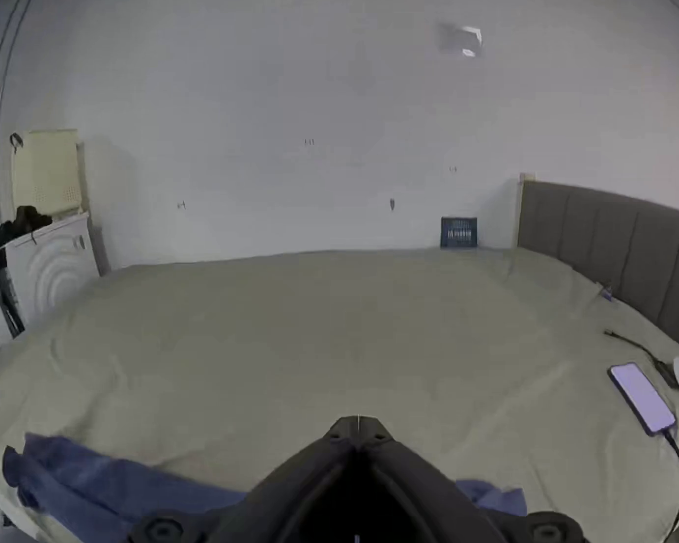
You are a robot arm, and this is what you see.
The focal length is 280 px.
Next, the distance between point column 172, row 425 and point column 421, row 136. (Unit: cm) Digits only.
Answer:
124.2
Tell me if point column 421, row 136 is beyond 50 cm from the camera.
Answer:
Yes.
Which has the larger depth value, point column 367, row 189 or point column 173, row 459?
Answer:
point column 367, row 189
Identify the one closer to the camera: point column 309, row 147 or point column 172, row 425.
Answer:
point column 172, row 425
